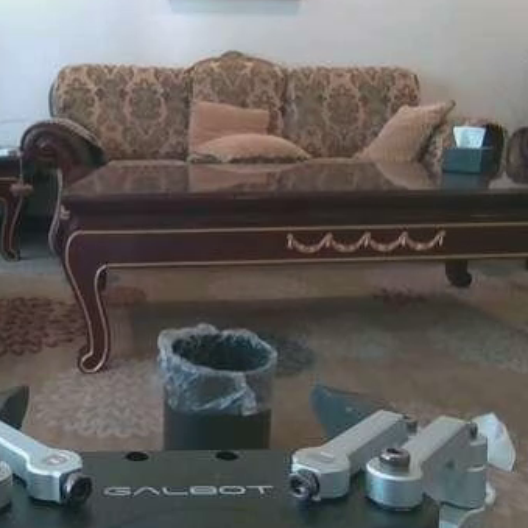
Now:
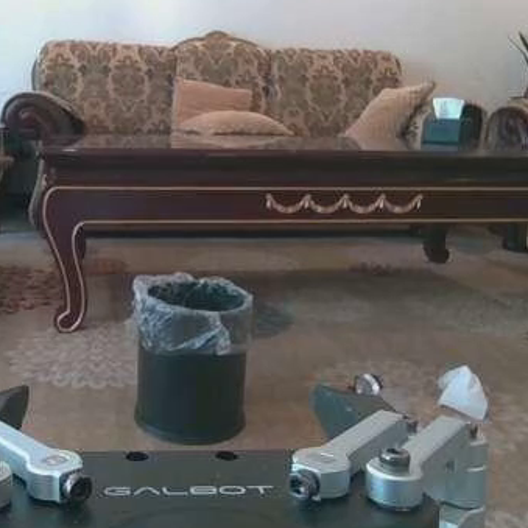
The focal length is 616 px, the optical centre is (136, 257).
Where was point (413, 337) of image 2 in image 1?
[437, 374]
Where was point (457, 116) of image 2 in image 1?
[477, 145]
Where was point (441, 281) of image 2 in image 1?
[464, 308]
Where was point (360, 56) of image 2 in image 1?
[377, 74]
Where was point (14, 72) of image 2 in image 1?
[32, 96]
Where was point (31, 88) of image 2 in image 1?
[49, 113]
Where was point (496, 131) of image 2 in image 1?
[517, 151]
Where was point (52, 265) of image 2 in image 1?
[73, 296]
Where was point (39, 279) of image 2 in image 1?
[61, 312]
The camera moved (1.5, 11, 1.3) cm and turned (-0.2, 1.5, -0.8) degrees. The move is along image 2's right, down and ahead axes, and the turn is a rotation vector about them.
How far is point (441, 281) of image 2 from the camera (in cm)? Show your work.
Match in image 1: (464, 308)
Lens distortion: small
Corrected for the turn = (464, 308) rotated by (0.2, -1.5, 0.8) degrees = (443, 310)
Parallax in y = 310 − 281 = 29 px
Pixels from centre = 310 − 257 = 53 px
Depth = (focal length × move down − pixels from centre × move ahead) / parallax = (616 × 11 − 53 × 1.3) / 29 = (6776 − 68.9) / 29 = 6707.1 / 29 = 231.3 cm
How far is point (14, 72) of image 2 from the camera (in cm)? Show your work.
Match in image 1: (32, 96)
Lens distortion: small
Corrected for the turn = (32, 96) rotated by (0.2, -1.5, 0.8) degrees = (18, 91)
Parallax in y = 91 − 72 = 19 px
Pixels from centre = 91 − 257 = -166 px
Depth = (focal length × move down − pixels from centre × move ahead) / parallax = (616 × 11 − (-166) × 1.3) / 19 = (6776 − (-215.8)) / 19 = 6991.8 / 19 = 368.0 cm
